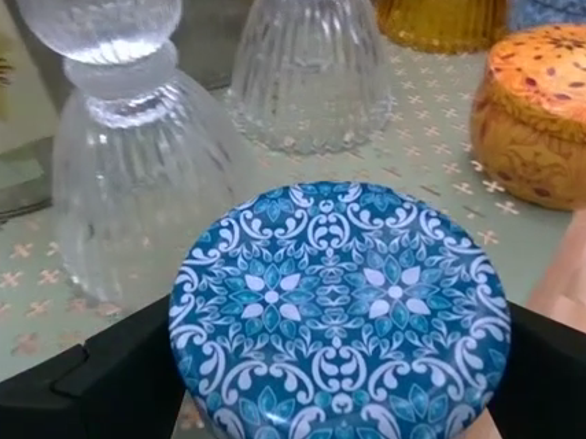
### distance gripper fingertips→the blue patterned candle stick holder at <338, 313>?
About 3.3 centimetres from the blue patterned candle stick holder.

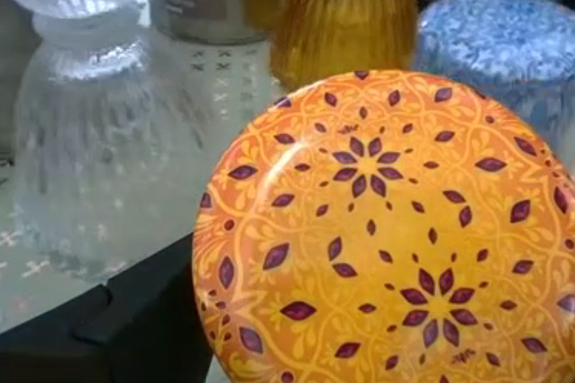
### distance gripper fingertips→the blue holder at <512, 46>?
About 8.4 centimetres from the blue holder at <512, 46>.

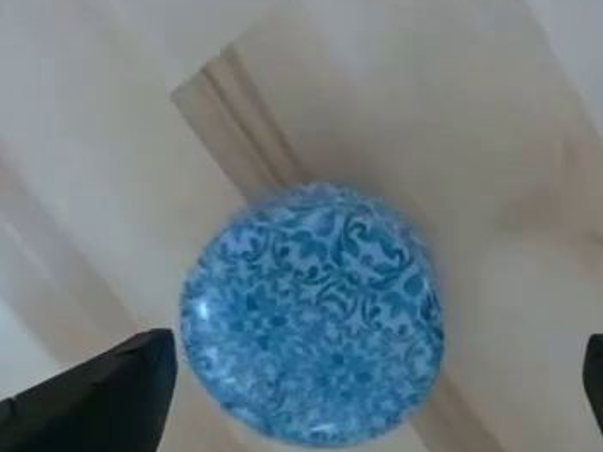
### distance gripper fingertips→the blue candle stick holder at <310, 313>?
About 2.2 centimetres from the blue candle stick holder.

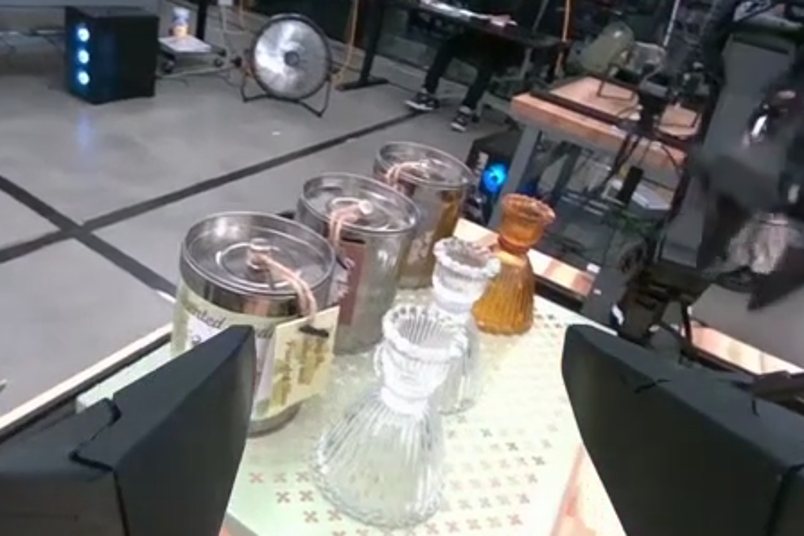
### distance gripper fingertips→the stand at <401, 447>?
About 16.1 centimetres from the stand at <401, 447>.

